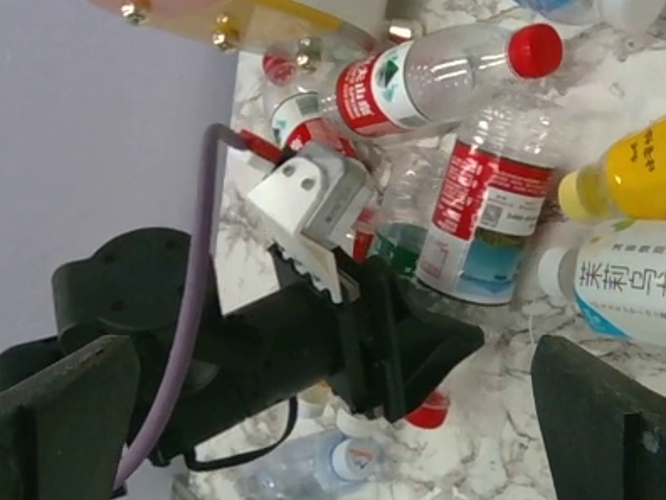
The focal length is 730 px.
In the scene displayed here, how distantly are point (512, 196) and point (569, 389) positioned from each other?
31.3cm

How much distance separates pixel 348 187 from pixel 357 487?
0.325m

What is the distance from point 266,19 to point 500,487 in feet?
1.207

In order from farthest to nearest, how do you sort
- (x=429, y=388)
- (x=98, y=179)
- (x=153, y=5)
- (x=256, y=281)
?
(x=98, y=179) > (x=256, y=281) > (x=153, y=5) > (x=429, y=388)

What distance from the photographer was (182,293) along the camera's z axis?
1.023ft

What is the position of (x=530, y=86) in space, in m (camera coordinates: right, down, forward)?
(0.134, -0.110, 0.488)

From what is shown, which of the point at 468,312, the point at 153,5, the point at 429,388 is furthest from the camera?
the point at 153,5

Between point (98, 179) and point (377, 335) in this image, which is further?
point (98, 179)

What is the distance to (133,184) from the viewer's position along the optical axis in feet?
2.983

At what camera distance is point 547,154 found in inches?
17.33

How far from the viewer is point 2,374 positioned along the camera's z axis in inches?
13.81

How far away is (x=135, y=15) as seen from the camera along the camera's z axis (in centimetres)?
55.3

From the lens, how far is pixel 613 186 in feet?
1.210

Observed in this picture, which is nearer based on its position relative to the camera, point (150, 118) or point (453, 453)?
point (453, 453)

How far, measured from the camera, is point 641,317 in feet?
1.099

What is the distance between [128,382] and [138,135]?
2.633ft

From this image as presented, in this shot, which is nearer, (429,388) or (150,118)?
(429,388)

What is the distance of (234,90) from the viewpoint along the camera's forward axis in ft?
3.004

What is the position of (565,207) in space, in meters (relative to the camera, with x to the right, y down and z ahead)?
(0.133, -0.024, 0.412)

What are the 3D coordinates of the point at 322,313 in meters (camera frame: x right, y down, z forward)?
(-0.005, 0.034, 0.387)

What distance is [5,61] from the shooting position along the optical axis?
828 millimetres

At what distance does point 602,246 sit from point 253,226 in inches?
20.89

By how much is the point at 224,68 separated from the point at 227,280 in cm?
28.0
